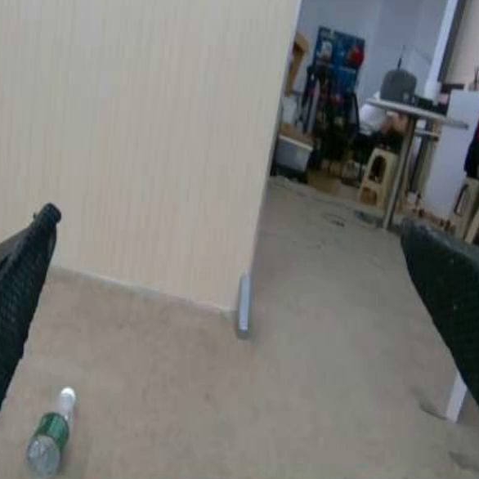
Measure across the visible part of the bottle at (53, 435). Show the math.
True size ≈ 5.7 cm
Edges: (36, 430), (68, 441)
Apparent size = √((68 - 36)² + (441 - 430)²) = 34 px
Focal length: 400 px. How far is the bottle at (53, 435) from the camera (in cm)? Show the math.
Distance = focal length · true size / apparent size = 400 · 5.7 / 34 = 67.1 cm
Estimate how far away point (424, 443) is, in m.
1.00
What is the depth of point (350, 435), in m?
0.96
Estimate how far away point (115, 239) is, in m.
1.29
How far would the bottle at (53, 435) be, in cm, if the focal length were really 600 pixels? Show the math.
Distance = focal length · true size / apparent size = 600 · 5.7 / 34 = 100.6 cm
